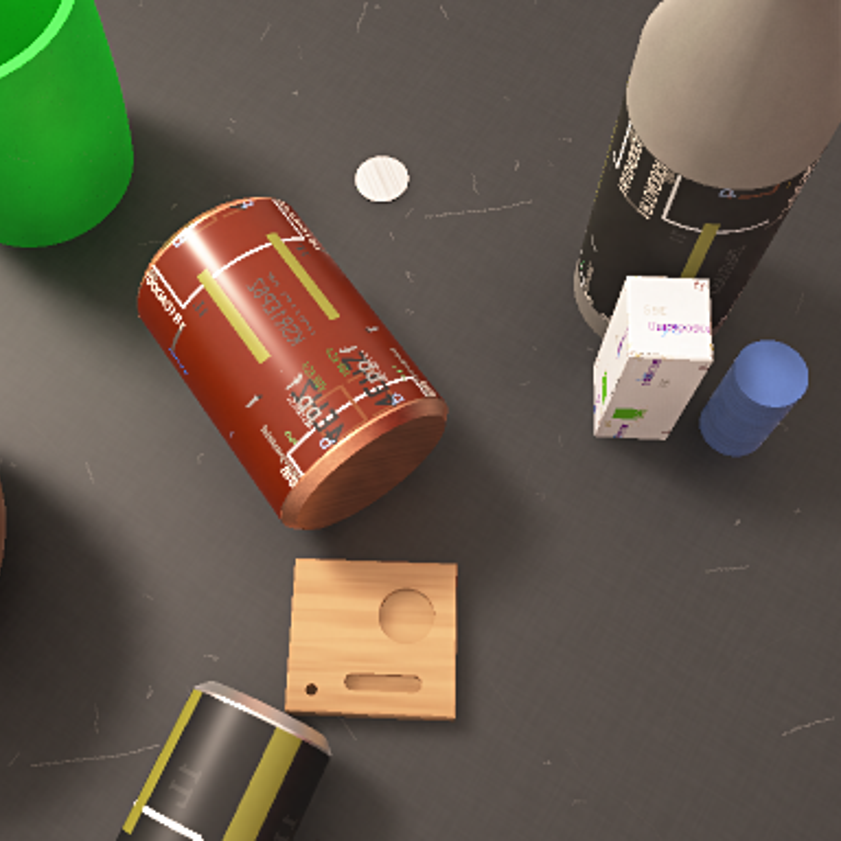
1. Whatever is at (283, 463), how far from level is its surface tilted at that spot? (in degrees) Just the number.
48
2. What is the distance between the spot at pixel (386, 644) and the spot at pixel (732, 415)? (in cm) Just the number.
15.5
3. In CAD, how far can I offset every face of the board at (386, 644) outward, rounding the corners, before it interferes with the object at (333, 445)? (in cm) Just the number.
1.2
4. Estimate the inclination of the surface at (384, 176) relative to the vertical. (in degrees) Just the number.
90
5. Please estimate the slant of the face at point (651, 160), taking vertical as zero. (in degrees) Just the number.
0
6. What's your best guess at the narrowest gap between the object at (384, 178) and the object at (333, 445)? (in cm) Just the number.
4.9
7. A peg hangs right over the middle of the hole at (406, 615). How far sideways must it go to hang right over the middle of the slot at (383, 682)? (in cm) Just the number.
2.6
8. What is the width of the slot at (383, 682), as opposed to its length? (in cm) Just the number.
0.6
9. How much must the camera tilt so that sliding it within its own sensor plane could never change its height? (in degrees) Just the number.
22
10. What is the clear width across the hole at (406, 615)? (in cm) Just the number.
2.1
